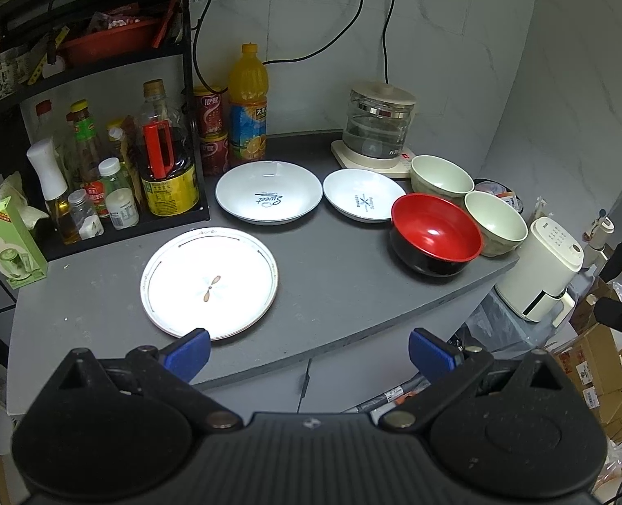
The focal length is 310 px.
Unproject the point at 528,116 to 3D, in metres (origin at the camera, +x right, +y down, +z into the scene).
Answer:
(0.835, -0.526, 0.862)

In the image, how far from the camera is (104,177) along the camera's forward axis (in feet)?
1.376

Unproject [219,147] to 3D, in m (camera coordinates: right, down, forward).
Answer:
(-0.191, -0.220, 0.592)

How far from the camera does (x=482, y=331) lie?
802 millimetres

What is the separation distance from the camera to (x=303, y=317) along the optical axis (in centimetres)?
42.0

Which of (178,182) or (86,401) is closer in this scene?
(86,401)

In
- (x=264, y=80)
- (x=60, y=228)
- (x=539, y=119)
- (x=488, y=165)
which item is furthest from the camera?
(x=488, y=165)

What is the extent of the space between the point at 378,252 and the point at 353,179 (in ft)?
0.651

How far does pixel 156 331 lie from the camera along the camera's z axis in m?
0.373

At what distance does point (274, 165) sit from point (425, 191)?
1.056 ft

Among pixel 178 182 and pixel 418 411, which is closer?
pixel 418 411

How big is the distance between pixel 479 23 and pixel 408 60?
1.076 ft

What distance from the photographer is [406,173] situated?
687 millimetres

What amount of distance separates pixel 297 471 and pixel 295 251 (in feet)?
1.519

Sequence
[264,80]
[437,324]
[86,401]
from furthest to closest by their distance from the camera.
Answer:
[437,324] → [264,80] → [86,401]

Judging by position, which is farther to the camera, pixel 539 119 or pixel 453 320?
pixel 539 119

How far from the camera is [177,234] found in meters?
0.504

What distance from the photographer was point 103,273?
42.6 cm

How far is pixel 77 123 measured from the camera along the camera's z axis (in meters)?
0.360

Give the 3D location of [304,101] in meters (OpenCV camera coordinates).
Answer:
(-0.016, -0.366, 0.672)

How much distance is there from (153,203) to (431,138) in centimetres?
86.9

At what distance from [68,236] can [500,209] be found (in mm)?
879

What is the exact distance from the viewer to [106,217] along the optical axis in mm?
489
